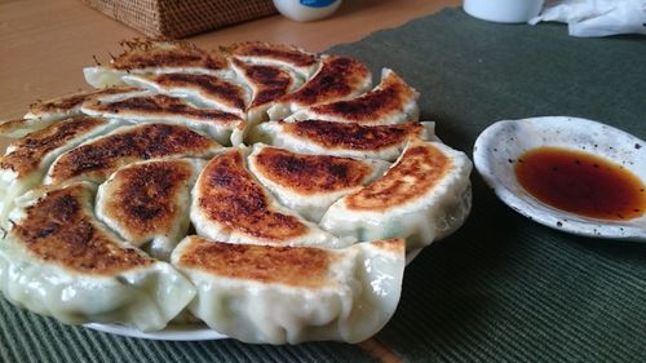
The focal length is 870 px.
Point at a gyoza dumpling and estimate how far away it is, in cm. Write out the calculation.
Location: (293, 288)
Edge pixels: (175, 265), (399, 293)
Size in pixels = sqrt((399 - 175)^2 + (293 - 265)^2) = 226 px
True size ≈ 8.5 cm
Distance = focal length * true size / size in pixels = 870 * 8.5 / 226 = 32.7 cm
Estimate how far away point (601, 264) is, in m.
0.400
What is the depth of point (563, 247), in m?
0.411
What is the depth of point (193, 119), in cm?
44.1
